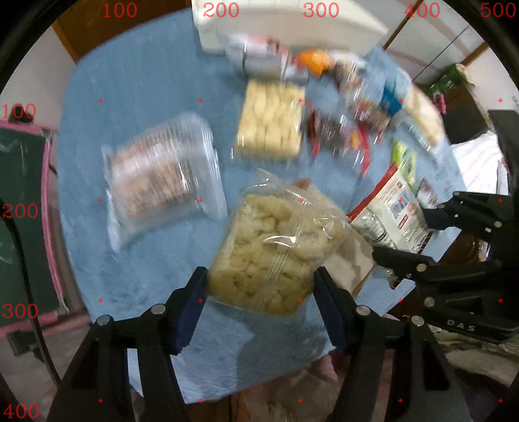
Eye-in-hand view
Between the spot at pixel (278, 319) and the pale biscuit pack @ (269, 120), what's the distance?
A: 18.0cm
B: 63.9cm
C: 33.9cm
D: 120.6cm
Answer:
A
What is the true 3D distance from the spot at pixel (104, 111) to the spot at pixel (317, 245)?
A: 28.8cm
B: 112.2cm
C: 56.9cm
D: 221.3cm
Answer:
A
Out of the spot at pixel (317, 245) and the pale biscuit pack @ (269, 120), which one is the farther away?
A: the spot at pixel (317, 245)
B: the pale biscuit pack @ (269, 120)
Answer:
B
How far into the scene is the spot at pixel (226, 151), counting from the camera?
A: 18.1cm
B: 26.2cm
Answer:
A
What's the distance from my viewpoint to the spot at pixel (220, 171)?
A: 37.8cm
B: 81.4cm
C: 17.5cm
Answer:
C
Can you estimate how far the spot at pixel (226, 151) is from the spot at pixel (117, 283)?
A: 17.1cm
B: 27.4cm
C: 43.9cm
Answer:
A
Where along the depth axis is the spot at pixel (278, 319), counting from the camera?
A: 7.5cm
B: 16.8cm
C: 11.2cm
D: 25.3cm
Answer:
B
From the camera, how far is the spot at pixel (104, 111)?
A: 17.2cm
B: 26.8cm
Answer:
A
